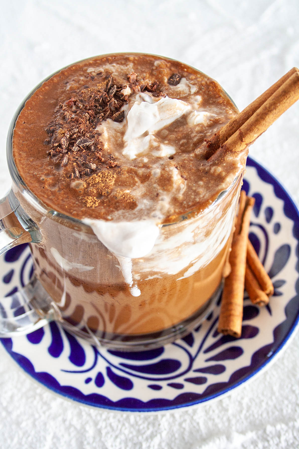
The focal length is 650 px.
Can you estimate how far the mug rim near 71,218 is from the cinnamon stick on saucer near 236,272?
A: 5.5 cm B: 1.5 cm C: 10.5 cm D: 2.8 cm
C: 10.5 cm

Is the cinnamon stick on saucer near 236,272 located more distant from the camera compared to the mug rim near 71,218?
A: No B: Yes
B: Yes

what depth is the whipped cream drip at
A: 10.9 cm B: 22.0 cm
B: 22.0 cm

Depth of the whipped cream dollop from the viewer?
A: 24.9 cm B: 44.5 cm C: 13.9 cm D: 79.4 cm
A: 24.9 cm

hey which is further back, the spot at 285,269 or the spot at 186,147
A: the spot at 285,269 B: the spot at 186,147
A: the spot at 285,269

How far does the spot at 213,343 lie from the point of view of this shot?
A: 14.6 cm B: 28.7 cm C: 56.3 cm
B: 28.7 cm

